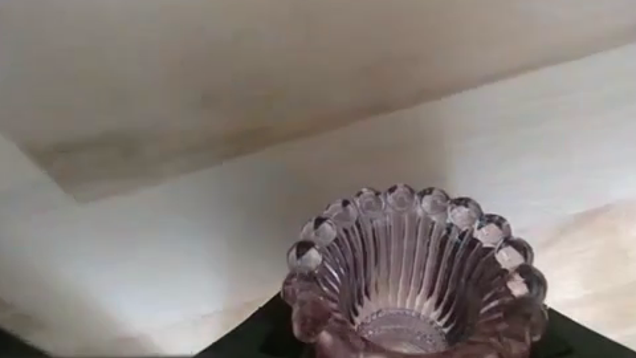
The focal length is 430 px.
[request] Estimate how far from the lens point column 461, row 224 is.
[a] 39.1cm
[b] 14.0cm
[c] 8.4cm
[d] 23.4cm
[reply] c
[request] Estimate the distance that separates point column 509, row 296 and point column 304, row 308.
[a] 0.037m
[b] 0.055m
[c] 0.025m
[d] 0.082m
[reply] a
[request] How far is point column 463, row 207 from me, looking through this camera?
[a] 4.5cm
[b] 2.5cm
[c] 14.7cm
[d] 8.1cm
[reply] d
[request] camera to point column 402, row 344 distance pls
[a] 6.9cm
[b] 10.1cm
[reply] b
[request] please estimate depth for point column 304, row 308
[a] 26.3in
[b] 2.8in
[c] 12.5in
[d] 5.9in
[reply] b
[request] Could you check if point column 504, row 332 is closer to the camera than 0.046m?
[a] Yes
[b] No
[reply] b
